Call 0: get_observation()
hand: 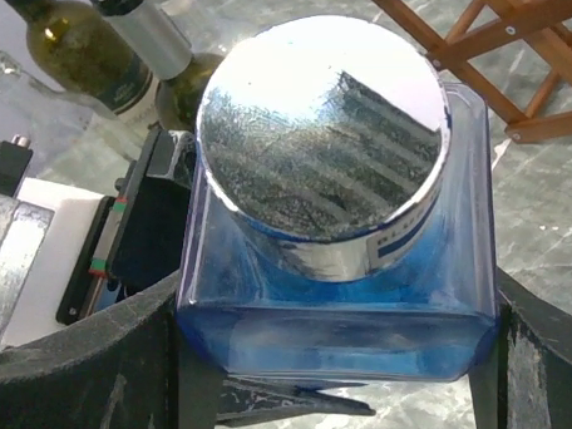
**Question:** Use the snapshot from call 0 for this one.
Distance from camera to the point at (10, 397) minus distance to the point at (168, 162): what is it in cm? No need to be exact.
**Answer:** -15

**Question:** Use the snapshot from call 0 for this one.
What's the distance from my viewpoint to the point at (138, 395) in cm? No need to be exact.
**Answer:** 9

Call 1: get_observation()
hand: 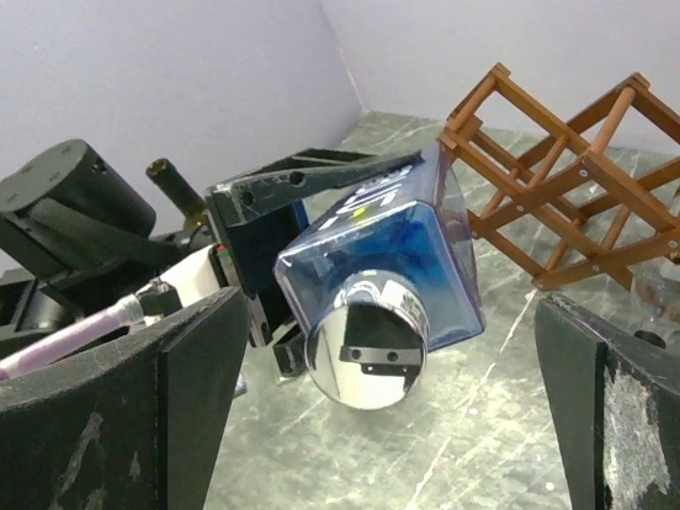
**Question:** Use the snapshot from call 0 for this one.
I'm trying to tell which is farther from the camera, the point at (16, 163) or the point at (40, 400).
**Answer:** point at (16, 163)

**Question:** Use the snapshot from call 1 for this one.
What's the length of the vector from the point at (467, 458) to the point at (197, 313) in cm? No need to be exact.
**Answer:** 51

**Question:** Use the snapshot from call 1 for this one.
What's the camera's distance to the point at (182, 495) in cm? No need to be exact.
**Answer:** 12

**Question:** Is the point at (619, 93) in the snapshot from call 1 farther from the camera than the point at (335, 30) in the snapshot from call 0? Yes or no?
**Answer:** yes

